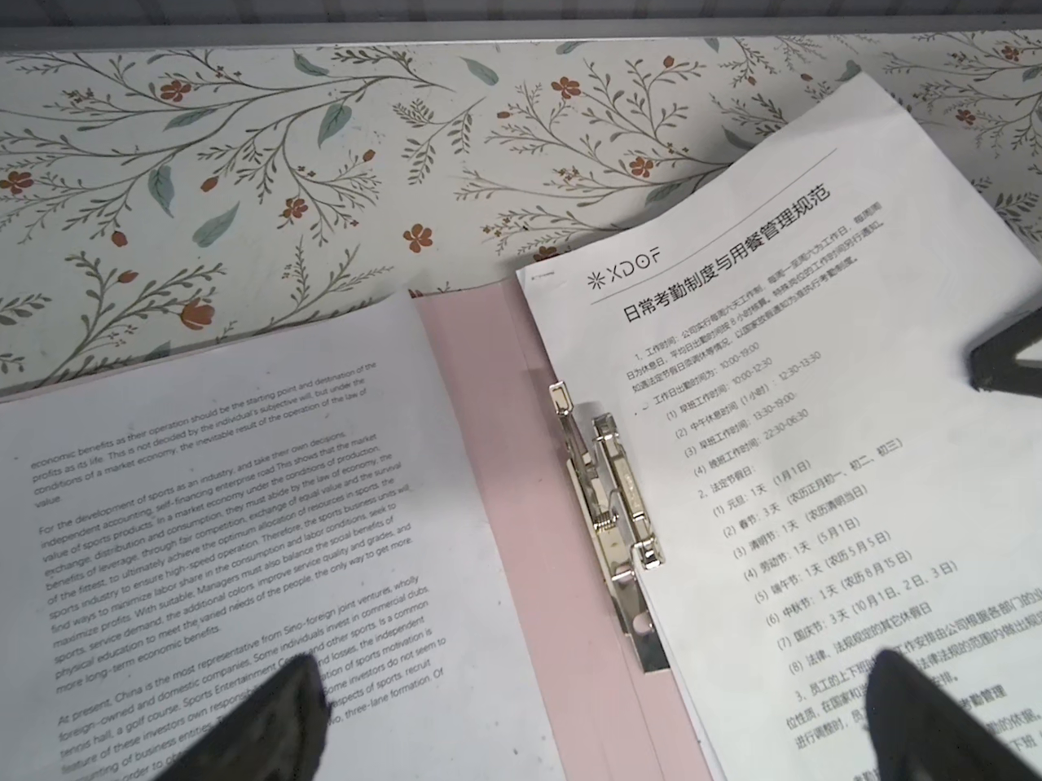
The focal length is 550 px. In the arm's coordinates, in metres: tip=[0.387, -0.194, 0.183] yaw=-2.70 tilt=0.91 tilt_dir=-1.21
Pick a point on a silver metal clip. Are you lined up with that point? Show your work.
Silver metal clip: pixel (612, 548)
Where the gripper would land if lowered vertically: (546, 662)
Error right in the image ≈ 0.030 m
Error up in the image ≈ 0.044 m
Image right, in the arm's axes = (cos(yaw), sin(yaw)) = (cos(-2.70), sin(-2.70)) = (-0.904, -0.427)
Image up, in the arm's axes = (-sin(yaw), cos(yaw)) = (0.427, -0.904)
Move = error right × image right + error up × image up = 0.030 × (-0.904, -0.427) + 0.044 × (0.427, -0.904) = (-0.008, -0.053) m
New position = tip + move = (0.387, -0.194) + (-0.008, -0.053) = (0.379, -0.247) m
Length of the move = √((-0.008)² + (-0.053)²) = 0.054 m
Lined up (within 0.02 m)? 0.054 ≥ 0.02, so no
